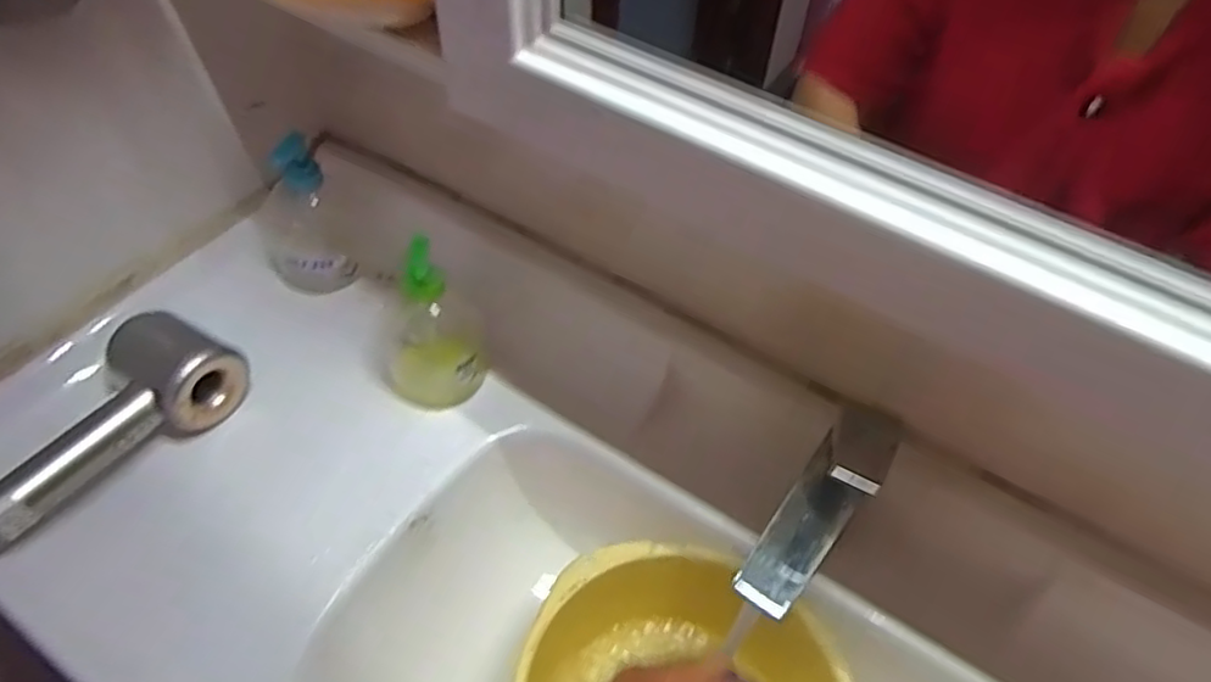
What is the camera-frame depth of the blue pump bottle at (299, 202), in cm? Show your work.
Edge pixels: (279, 140), (336, 291)
Physical size across the line of sight ≈ 15.0 cm
Size in the image = sqrt((336 - 279)^2 + (291 - 140)^2) = 161 px
Focal length ≈ 770 px
Distance from the camera = focal length * physical size / size in the image = 770 * 15.0 / 161 = 71.7 cm
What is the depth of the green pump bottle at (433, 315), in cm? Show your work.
Edge pixels: (428, 238), (397, 395)
Physical size across the line of sight ≈ 13.4 cm
Size in the image = sqrt((428 - 397)^2 + (395 - 238)^2) = 160 px
Distance from the camera = focal length * physical size / size in the image = 770 * 13.4 / 160 = 64.5 cm
